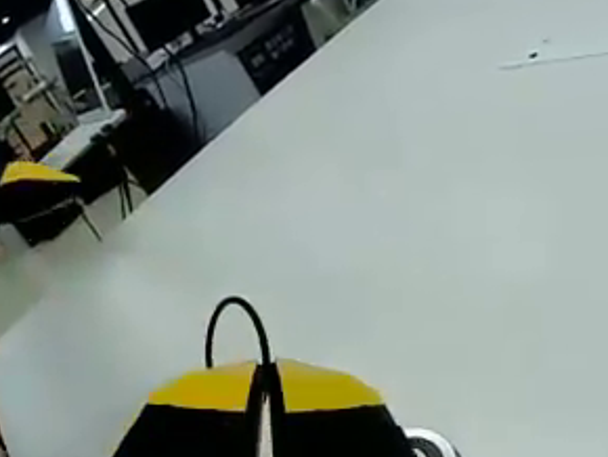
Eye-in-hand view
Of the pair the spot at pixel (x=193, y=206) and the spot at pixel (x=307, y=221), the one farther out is the spot at pixel (x=193, y=206).
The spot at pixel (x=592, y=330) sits 17.8 cm from the camera.
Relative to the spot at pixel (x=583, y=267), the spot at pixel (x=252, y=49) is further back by 188.6 cm.
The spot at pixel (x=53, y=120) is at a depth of 422.8 cm.
